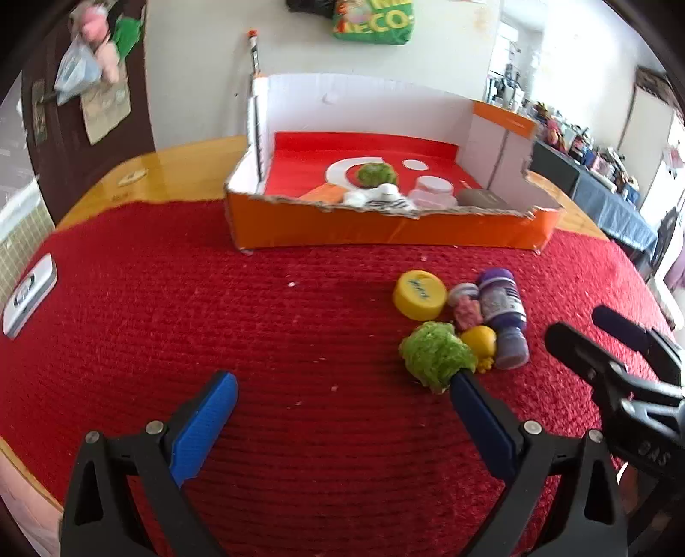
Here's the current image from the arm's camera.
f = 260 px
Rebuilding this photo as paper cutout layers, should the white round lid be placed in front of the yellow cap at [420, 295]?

No

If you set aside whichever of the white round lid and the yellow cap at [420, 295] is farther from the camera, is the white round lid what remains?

No

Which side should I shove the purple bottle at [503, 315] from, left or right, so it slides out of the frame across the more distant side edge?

Right

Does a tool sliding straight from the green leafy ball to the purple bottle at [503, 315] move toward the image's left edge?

No

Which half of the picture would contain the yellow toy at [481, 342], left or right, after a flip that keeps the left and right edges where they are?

Right

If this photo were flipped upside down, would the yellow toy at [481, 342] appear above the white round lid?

Yes

